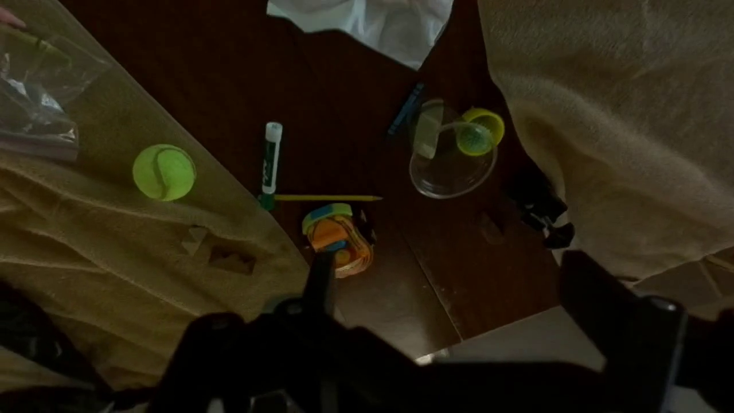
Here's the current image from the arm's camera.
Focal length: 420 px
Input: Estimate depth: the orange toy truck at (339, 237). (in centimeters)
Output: 56.0 centimeters from the camera.
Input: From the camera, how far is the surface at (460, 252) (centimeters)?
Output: Close to 70.5 centimeters.
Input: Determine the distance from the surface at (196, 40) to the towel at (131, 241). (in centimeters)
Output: That's roughly 29.1 centimeters.
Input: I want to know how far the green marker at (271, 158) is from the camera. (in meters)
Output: Close to 0.506 meters.
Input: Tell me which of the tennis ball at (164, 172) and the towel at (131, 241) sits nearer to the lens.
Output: The tennis ball is in front.
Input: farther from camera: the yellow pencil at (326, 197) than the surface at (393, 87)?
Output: Yep
